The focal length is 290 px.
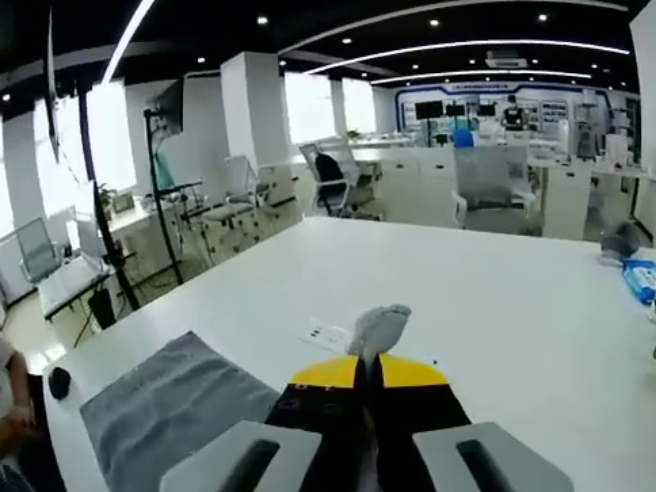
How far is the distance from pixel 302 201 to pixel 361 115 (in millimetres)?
2856

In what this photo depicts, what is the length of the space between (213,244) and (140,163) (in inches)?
82.80

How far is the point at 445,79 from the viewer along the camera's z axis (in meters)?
4.93

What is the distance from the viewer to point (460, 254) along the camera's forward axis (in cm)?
71.7

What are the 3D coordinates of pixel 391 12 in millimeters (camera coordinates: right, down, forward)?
(766, -3203, 2889)

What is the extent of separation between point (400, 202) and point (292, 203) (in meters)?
2.17

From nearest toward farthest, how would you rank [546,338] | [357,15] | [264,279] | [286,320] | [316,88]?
[546,338]
[286,320]
[264,279]
[357,15]
[316,88]

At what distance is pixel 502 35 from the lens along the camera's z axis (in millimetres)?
3068

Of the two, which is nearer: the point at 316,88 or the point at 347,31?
the point at 347,31

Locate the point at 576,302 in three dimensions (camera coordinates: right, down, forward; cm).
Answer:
(50.8, 13.2, 41.7)

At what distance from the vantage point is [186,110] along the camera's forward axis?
13.116ft

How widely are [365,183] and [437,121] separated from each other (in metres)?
3.23

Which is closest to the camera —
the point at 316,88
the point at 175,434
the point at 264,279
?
the point at 175,434

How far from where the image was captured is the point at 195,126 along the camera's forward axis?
4.18 meters

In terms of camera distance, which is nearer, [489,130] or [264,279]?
[264,279]

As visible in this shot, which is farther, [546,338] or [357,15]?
[357,15]

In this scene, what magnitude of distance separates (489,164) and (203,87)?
4.69 metres

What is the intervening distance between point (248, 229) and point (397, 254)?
10.077 ft

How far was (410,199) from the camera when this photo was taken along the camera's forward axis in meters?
2.70

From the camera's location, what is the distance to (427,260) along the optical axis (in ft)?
2.35

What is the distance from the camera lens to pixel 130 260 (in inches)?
112.24

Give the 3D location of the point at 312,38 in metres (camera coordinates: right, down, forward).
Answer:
(-0.347, -3.253, 3.652)

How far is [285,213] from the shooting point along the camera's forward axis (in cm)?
408.6
